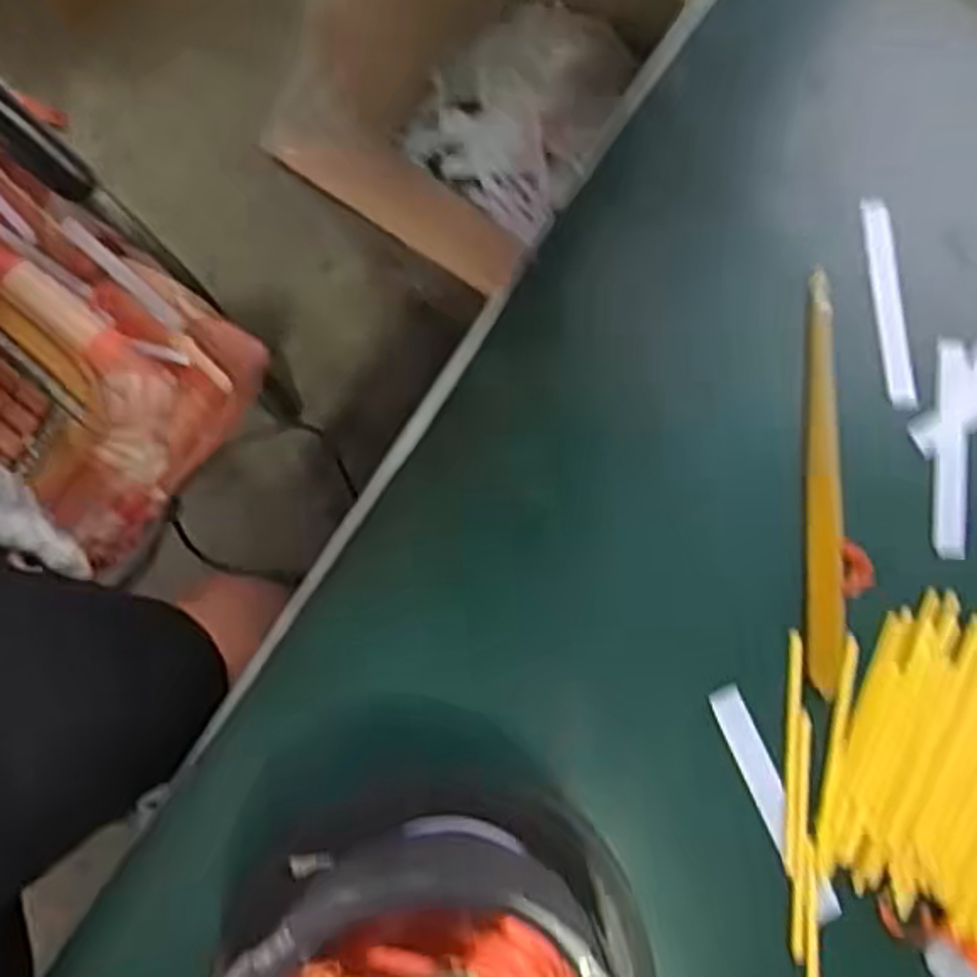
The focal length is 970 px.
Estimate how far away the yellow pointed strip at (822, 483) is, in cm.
49.5
